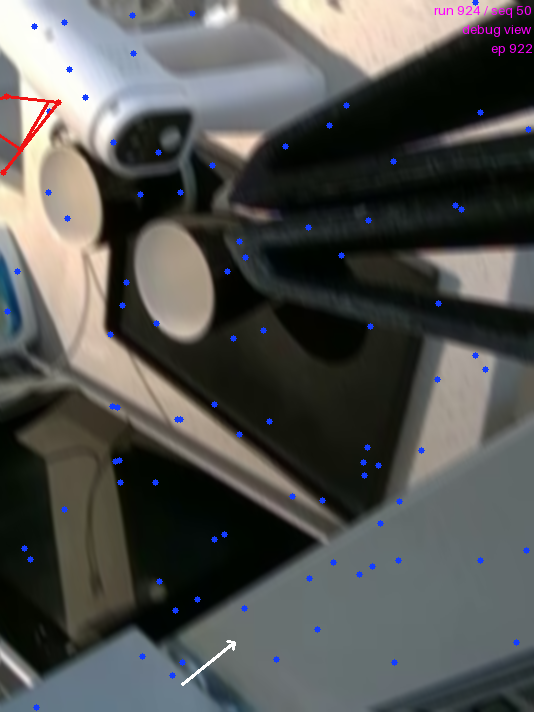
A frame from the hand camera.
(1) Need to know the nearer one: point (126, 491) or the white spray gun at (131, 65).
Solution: the white spray gun at (131, 65)
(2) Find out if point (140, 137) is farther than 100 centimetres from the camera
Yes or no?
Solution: no
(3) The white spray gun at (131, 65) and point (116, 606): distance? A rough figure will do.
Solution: 39 centimetres
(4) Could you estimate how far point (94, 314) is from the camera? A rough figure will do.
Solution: 102 centimetres
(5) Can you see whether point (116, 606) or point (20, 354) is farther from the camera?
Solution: point (20, 354)
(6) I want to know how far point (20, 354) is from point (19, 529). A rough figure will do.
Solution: 33 centimetres
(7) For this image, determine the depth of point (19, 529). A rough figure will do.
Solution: 83 centimetres
